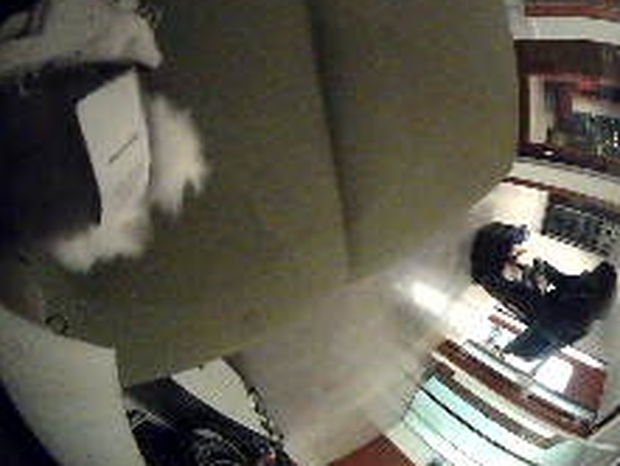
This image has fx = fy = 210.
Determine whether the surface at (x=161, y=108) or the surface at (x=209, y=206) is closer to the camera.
The surface at (x=161, y=108).
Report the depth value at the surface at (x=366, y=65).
Approx. 130 millimeters.
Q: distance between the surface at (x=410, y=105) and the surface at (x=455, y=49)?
Approx. 136 millimeters.
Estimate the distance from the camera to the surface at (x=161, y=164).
Approx. 105 millimeters.
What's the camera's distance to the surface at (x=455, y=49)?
Approx. 159 millimeters.
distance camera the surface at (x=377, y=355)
Approx. 1296 millimeters.
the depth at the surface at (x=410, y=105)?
Approx. 163 millimeters.
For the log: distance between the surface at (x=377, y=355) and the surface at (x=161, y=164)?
Approx. 1573 millimeters.
